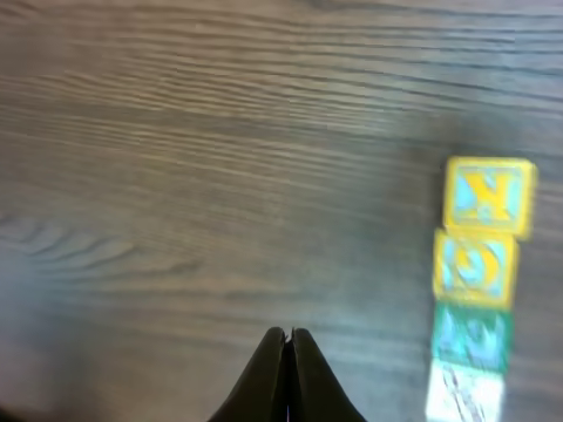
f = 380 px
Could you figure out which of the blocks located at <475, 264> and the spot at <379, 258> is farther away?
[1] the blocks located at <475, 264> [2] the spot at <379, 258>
2
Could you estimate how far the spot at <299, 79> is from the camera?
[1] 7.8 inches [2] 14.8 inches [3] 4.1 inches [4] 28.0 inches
1
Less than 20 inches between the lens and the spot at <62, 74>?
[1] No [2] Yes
2
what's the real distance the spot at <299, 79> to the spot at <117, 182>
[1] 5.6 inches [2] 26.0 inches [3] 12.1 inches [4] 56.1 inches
1
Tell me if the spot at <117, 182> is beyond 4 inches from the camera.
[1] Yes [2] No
1
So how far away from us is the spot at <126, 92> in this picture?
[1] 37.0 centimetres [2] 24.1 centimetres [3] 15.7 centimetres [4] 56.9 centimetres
2
